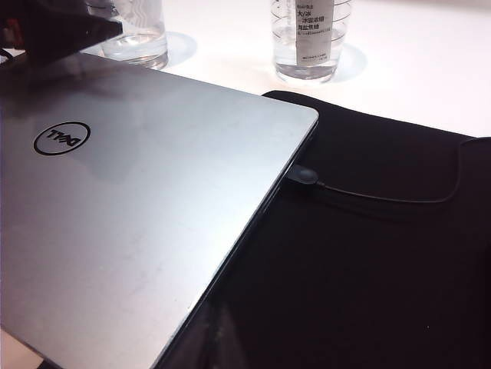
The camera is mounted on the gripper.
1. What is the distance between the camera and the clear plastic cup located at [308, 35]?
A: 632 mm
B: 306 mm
B
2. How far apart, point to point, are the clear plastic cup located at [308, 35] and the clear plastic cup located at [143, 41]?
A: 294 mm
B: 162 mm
B
